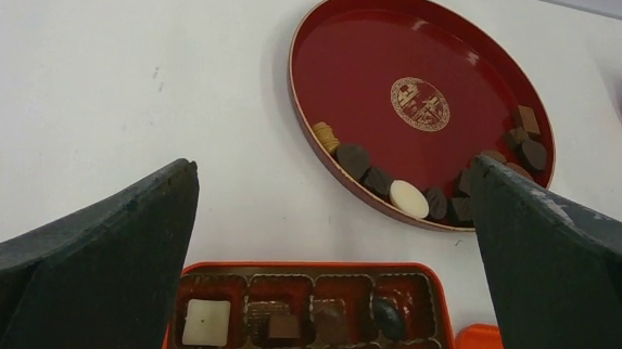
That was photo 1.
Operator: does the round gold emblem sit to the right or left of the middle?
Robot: right
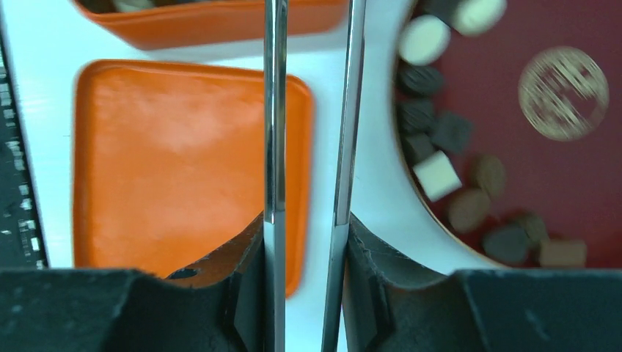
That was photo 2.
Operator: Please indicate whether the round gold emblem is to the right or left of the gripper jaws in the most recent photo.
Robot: right
